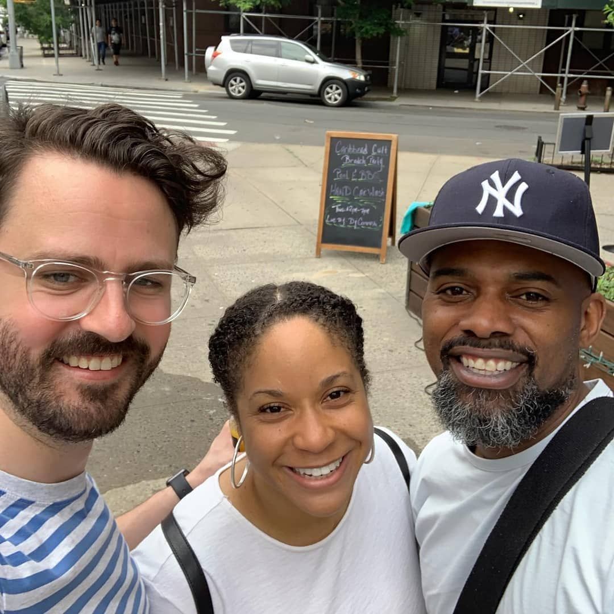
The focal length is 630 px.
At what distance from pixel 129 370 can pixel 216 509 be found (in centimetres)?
44

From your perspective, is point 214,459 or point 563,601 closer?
point 563,601

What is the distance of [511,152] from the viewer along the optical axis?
519 inches

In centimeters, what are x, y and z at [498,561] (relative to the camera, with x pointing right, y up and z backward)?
(45, -60, -149)

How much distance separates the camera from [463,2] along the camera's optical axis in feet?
69.9

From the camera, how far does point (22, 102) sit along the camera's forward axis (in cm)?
185

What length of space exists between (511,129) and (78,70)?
1917 cm

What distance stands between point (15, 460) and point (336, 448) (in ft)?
2.46

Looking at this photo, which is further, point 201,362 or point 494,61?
point 494,61

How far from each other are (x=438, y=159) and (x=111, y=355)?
441 inches

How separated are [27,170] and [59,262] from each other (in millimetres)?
253

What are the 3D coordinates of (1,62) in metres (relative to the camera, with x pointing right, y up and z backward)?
(-14.37, 11.53, -29.84)

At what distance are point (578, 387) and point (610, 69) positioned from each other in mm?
26765

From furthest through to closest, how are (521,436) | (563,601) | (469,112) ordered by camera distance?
(469,112) > (521,436) > (563,601)

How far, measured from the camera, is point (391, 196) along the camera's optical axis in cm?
702

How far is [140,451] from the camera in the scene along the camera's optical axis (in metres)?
3.93

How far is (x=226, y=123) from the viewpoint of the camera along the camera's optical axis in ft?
49.8

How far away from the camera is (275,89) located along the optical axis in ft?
62.0

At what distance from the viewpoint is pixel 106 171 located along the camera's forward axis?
4.93 feet

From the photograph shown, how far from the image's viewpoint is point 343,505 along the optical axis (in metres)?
1.65

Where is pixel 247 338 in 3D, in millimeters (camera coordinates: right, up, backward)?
(-156, -82, -1646)

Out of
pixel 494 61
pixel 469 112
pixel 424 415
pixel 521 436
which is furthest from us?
pixel 494 61

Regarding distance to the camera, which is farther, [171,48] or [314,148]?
[171,48]
